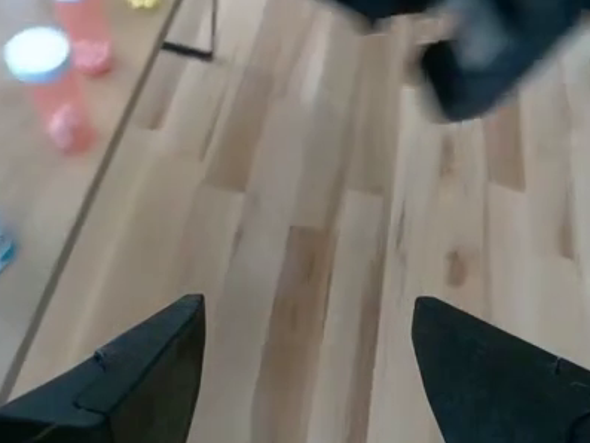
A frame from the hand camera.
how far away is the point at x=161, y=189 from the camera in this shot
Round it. The depth is 42 cm.
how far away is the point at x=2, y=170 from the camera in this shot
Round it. The depth is 24 cm.
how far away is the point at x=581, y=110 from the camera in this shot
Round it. The depth is 55 cm.
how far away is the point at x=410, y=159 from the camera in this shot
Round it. The depth is 48 cm.
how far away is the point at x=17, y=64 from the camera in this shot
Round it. The depth is 20 cm.
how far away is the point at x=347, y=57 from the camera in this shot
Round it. The depth is 53 cm.
